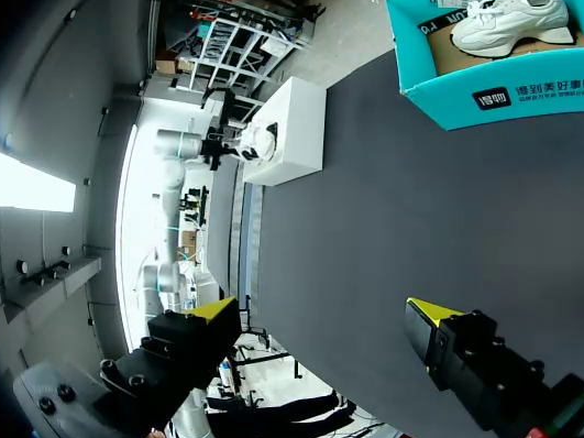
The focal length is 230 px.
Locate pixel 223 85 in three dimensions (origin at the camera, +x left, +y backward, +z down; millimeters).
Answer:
(1577, -4286, -2873)

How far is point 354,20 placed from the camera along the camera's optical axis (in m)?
1.76

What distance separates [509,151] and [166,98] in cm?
549.1

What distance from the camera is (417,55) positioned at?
12.10 inches

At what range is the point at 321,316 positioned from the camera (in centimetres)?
64.6

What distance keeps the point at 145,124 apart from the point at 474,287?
5.53 metres

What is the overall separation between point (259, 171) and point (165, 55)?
4.57 m

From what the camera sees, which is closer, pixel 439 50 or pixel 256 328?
pixel 439 50

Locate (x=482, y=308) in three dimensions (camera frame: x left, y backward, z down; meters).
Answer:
(-0.308, -0.263, 0.152)

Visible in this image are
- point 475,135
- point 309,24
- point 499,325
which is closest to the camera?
point 499,325

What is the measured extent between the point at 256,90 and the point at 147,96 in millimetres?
2500

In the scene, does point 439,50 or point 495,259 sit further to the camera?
point 439,50

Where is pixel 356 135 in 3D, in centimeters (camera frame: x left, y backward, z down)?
(-17.0, -57.6, -22.5)

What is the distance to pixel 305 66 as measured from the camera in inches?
102.00

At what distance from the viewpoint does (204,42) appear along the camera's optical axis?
266.9 centimetres

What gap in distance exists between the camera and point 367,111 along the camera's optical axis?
0.54 meters

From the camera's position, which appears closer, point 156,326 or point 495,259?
point 156,326

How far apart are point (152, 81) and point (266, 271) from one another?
5.33 metres

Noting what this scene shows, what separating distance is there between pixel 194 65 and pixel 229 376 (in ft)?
15.87

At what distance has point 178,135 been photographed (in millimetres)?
738

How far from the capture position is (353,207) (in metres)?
0.57

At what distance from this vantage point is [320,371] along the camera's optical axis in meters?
0.62

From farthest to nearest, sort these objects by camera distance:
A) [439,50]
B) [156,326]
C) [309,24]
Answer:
[309,24] > [439,50] > [156,326]
